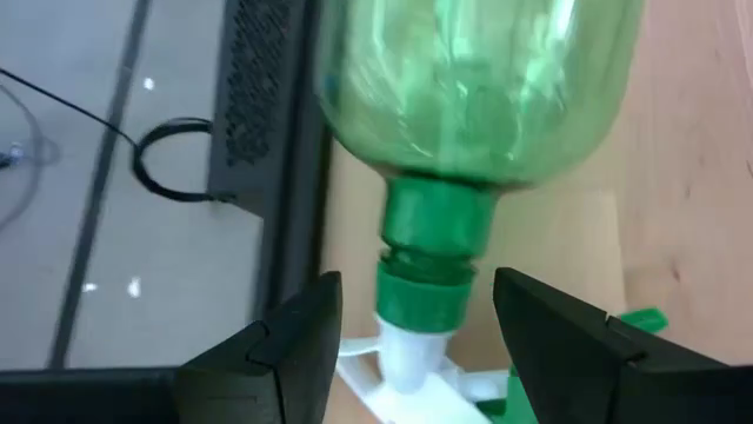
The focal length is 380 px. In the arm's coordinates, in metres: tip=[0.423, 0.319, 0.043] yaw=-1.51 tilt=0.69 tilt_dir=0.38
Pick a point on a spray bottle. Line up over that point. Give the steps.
Spray bottle: pixel (478, 87)
Where the gripper would land: (414, 282)
Error right in the image ≈ 0.022 m
Error up in the image ≈ 0.041 m
Image right, in the arm's axes = (cos(yaw), sin(yaw)) = (cos(-1.51), sin(-1.51)) = (0.061, -0.998)
Image up, in the arm's axes = (-sin(yaw), cos(yaw)) = (0.998, 0.061)
Move = error right × image right + error up × image up = 0.022 × (0.061, -0.998) + 0.041 × (0.998, 0.061) = (0.042, -0.019) m
Goal = tip + move = (0.423, 0.319) + (0.042, -0.019) = (0.465, 0.300) m
Length of the move = √(0.042² + (-0.019)²) = 0.046 m
Lined up before the move (within 0.02 m)? 0.046 ≥ 0.02, so no
